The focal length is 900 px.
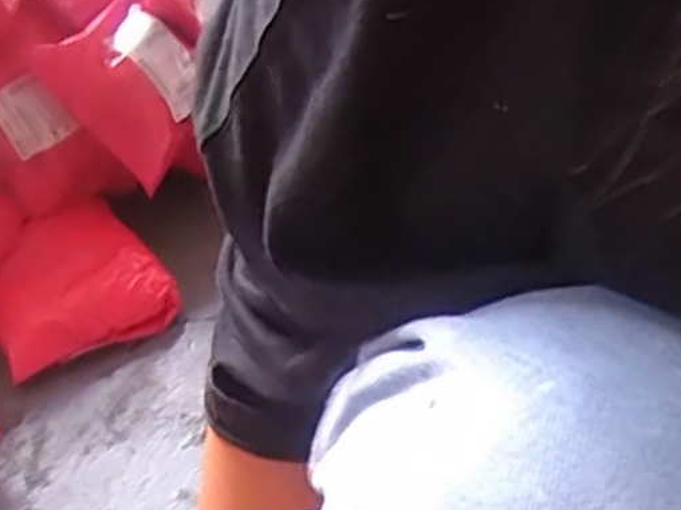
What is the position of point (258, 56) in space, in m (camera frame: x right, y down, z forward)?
(-0.024, -0.056, 0.258)

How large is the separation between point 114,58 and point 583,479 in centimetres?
88.4

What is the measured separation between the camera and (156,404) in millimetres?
781

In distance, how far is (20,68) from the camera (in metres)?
0.938

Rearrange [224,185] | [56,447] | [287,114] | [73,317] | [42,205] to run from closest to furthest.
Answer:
[287,114], [224,185], [56,447], [73,317], [42,205]

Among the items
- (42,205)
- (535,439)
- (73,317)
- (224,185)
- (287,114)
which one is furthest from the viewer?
(42,205)

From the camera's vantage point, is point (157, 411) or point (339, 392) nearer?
point (339, 392)

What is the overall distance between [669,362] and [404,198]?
76 millimetres

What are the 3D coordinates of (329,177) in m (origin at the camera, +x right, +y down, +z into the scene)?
(-0.003, -0.020, 0.232)

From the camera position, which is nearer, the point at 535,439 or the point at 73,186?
the point at 535,439

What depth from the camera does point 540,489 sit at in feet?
0.520

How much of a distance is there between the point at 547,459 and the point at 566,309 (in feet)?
0.154

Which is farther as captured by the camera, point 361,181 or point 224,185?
point 224,185

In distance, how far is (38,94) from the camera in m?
0.931

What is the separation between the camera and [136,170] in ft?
3.102

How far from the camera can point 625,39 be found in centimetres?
17.7

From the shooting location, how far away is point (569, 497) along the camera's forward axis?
156 millimetres

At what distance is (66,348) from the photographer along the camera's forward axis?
809mm

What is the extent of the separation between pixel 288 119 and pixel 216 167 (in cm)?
4.3

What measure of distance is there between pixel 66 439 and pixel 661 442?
0.660 metres

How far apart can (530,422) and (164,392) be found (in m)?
0.664

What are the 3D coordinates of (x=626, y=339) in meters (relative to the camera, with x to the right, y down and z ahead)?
(0.057, 0.017, 0.185)

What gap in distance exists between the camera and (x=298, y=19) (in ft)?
0.773
